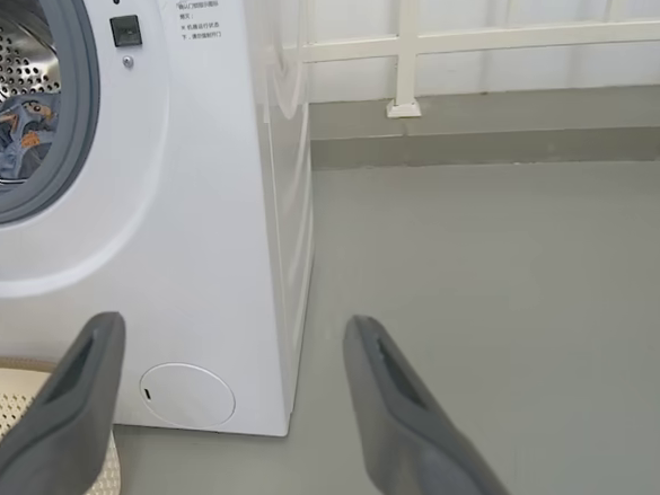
The surface at [439, 44] has a depth from the camera of 115.3 cm.
The z-distance from the camera to the surface at [119, 176] is 45.2 cm.
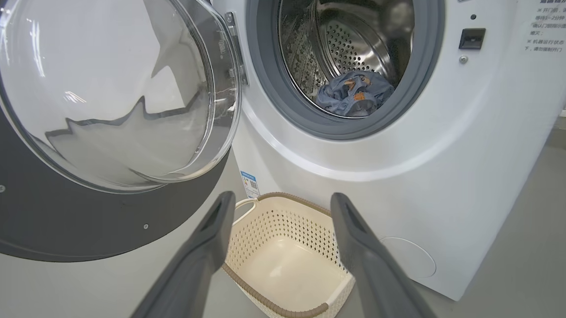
The surface at [403, 21] has a depth from the camera of 57.6 cm.
The z-distance from the camera to the surface at [462, 258] is 36.9 cm.
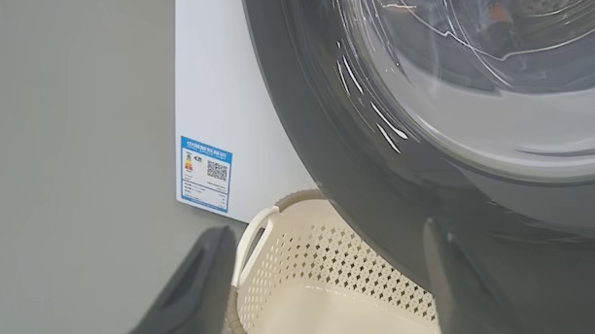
The surface at [296, 213] has a depth from the camera of 53.3 cm.
The z-distance from the camera to the surface at [230, 207] is 62.0 cm.
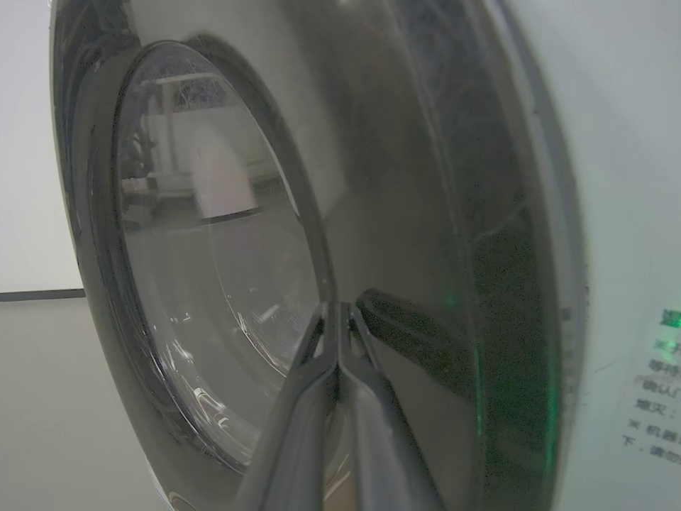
The surface at [679, 69] has a depth from the camera of 6.8 cm.
The z-distance from the camera to the surface at [86, 372] is 80.5 cm.
